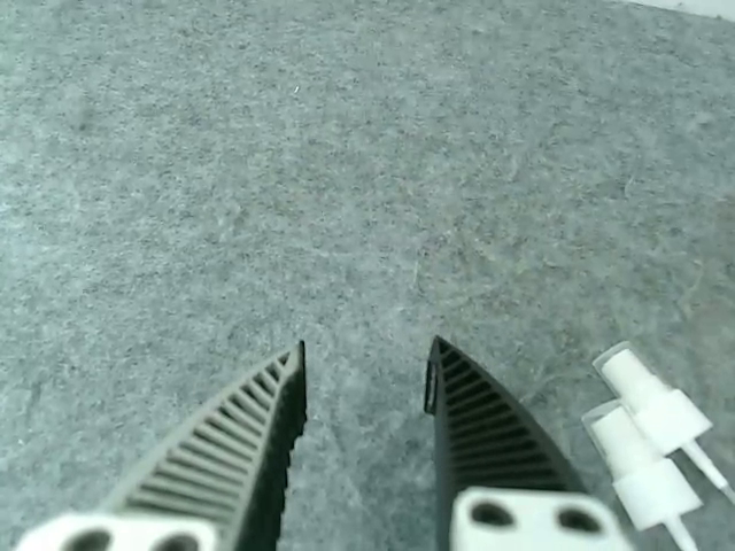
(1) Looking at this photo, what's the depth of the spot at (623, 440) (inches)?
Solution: Close to 6.5 inches.
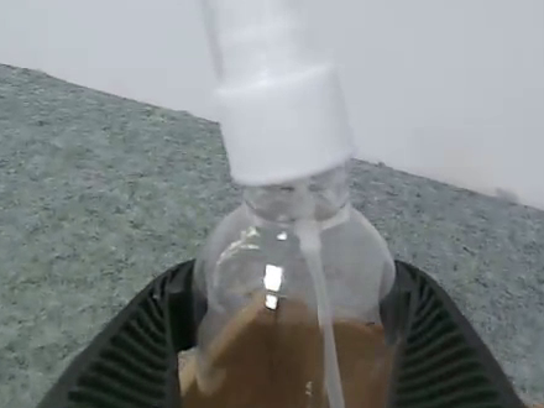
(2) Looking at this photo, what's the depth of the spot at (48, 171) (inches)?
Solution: Close to 14.9 inches.
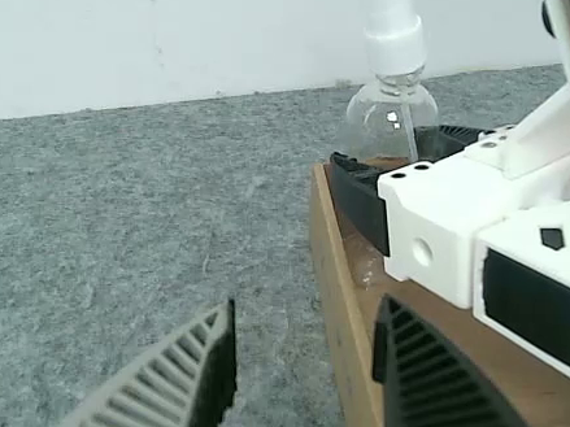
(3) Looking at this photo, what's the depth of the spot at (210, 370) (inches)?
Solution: Close to 4.2 inches.
